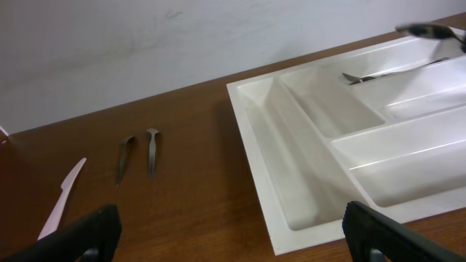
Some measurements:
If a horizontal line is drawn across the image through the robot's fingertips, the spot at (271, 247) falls below it.
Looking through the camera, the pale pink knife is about 329 mm away.
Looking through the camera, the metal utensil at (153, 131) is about 464 mm away.
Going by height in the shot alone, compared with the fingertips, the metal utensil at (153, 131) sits higher.
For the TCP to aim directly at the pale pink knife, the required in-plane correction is 257 mm left and 192 mm down.
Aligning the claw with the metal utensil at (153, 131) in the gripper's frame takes 158 mm left and 131 mm down.
